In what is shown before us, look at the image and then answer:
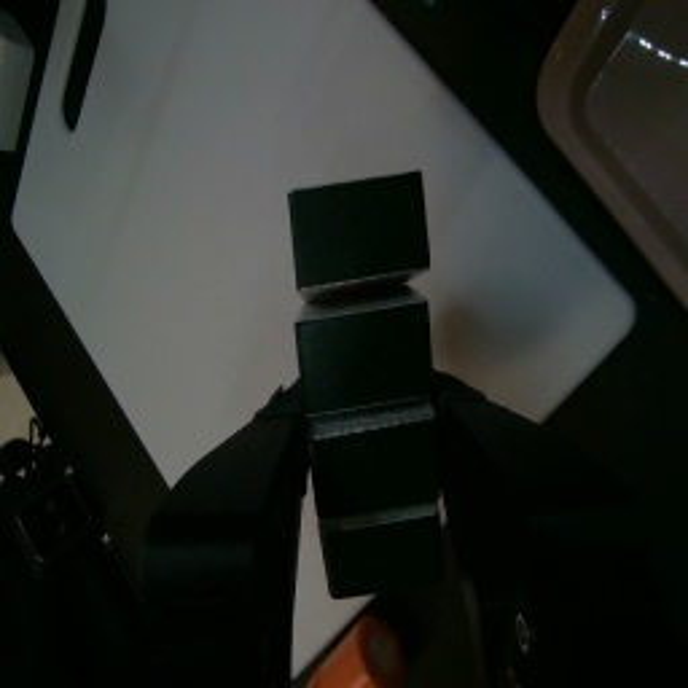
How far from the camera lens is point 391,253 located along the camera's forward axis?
10.6cm

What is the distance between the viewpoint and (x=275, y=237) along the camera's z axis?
0.252m

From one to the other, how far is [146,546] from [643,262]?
0.628 ft

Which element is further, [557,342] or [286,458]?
[557,342]

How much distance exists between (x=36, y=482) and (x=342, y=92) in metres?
0.366

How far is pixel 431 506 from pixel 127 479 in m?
0.318

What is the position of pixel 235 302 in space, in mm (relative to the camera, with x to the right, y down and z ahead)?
(-72, -21, 272)

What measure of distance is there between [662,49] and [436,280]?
0.109 meters

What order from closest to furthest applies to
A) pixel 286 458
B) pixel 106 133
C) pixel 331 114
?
pixel 286 458 < pixel 331 114 < pixel 106 133

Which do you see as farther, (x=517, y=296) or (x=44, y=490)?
(x=44, y=490)

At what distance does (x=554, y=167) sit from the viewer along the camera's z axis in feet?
0.592

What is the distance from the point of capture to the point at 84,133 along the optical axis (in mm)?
321

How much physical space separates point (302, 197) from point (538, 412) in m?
0.145

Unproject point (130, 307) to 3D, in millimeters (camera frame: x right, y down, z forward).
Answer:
(-166, -21, 320)

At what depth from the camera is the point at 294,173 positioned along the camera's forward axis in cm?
24.0

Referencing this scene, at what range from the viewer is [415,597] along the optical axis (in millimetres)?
238

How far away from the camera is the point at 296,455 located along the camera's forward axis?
4.31 inches

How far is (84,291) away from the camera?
344 mm

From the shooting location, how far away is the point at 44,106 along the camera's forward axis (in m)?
0.340

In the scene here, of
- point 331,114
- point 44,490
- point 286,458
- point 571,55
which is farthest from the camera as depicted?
point 44,490

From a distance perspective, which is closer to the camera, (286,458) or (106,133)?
(286,458)

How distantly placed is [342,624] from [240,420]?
11.8 centimetres

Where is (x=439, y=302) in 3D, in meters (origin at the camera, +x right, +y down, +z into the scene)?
(0.046, -0.016, 0.210)
